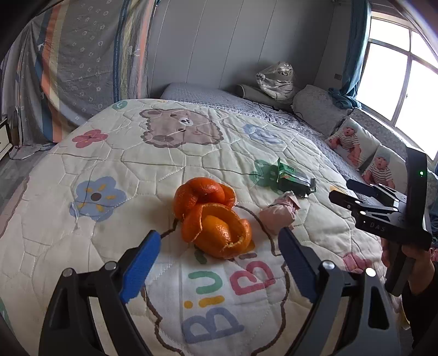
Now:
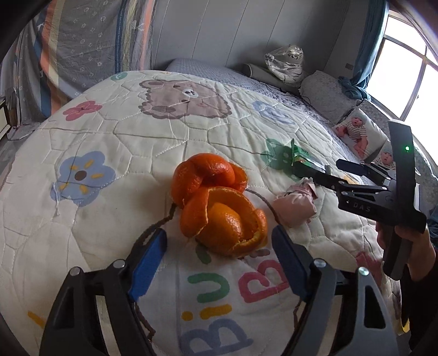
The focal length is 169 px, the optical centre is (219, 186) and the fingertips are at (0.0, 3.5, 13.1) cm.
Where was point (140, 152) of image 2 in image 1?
[145, 178]
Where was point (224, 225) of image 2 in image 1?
[214, 232]
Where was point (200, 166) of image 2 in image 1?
[195, 188]
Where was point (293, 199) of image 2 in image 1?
[274, 210]
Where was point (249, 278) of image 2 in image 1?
[239, 275]
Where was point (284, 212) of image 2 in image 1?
[268, 222]
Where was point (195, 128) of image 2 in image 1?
[191, 155]
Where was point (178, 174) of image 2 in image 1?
[178, 194]
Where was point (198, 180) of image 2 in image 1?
[194, 198]
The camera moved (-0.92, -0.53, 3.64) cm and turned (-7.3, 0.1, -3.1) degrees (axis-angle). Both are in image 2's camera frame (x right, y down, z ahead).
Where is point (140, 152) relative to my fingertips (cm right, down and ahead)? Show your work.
In image 1: (145, 178)
Lens distortion: small
Without the rotation = (145, 178) rotated by (7.3, -0.1, 3.1) degrees = (145, 152)
Parallax in x = 145 − 140 = 5 px, too small to triangulate
Depth ≈ 17.4 cm
Right of the camera ≈ -9.0 cm
Down from the camera ≈ -3.8 cm
Offset = (right, down, depth) − fingertips = (-9.0, -3.8, 17.4) − (0.0, 3.5, 13.1) = (-9.0, -7.3, 4.3) cm
Between the fingers? no
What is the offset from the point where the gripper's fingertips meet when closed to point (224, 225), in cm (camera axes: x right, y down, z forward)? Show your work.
In image 1: (214, 232)
Lens distortion: small
Without the rotation = (214, 232) rotated by (7.3, -0.1, 3.1) degrees = (212, 209)
Parallax in y = 209 − 225 = -16 px
Pixels from centre = 209 − 186 = 23 px
Depth = (focal length × move down − pixels from centre × move ahead) / parallax = (169 × (-0.53) − 23 × 3.64) / (-16) = (-89.57 − 83.72) / (-16) = -173.29 / (-16) = 10.8 cm
Right of the camera = (x − centre x) × depth / focal length = (224 − 219) × 10.8 / 169 = 0.3 cm
Down from the camera = (y − centre y) × depth / focal length = (225 − 186) × 10.8 / 169 = 2.5 cm
Offset = (right, down, depth) − fingertips = (0.3, 2.5, 10.8) − (0.0, 3.5, 13.1) = (0.3, -1.0, -2.3) cm
Between the fingers? maybe
